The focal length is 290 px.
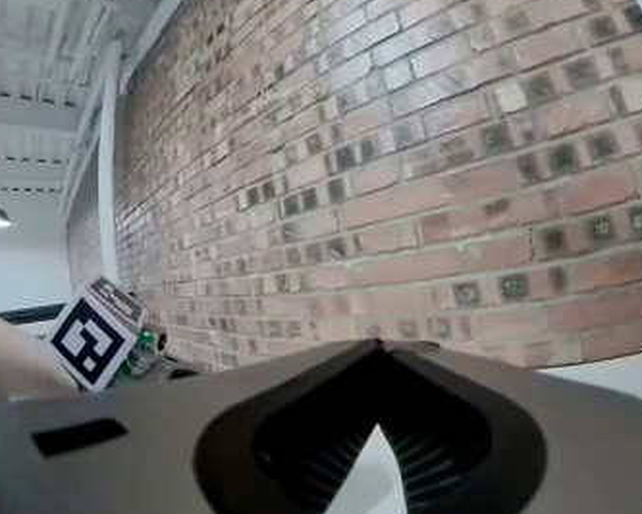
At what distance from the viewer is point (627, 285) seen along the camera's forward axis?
0.292 meters

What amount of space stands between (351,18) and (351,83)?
0.556ft

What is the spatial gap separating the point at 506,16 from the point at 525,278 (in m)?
0.455

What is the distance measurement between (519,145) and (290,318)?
65.2 cm

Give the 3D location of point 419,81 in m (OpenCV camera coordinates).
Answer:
(0.174, -0.321, 0.449)

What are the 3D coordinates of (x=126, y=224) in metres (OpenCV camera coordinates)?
(-1.228, -0.159, 1.724)

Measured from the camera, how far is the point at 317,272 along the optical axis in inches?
26.93

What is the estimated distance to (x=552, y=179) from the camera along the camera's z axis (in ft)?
1.116

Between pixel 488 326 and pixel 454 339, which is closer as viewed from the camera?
pixel 488 326

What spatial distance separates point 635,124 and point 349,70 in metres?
0.551

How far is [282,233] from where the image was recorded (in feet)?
2.442

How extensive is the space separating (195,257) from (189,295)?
17.9 centimetres

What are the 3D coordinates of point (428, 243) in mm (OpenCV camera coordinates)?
(191, -20, 495)

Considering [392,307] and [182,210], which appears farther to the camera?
[182,210]

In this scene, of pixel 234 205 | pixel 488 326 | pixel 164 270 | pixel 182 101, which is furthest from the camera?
pixel 164 270

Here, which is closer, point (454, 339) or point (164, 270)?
point (454, 339)

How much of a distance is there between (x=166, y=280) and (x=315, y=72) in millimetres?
1125

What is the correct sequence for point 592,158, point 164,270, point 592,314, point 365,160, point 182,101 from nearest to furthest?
point 592,158 → point 592,314 → point 365,160 → point 182,101 → point 164,270

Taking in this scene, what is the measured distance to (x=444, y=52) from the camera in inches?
15.96

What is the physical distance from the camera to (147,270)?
1.502 m

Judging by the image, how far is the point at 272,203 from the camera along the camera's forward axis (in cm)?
75.4

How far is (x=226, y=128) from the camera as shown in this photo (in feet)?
2.846

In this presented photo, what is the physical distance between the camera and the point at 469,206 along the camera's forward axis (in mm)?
435
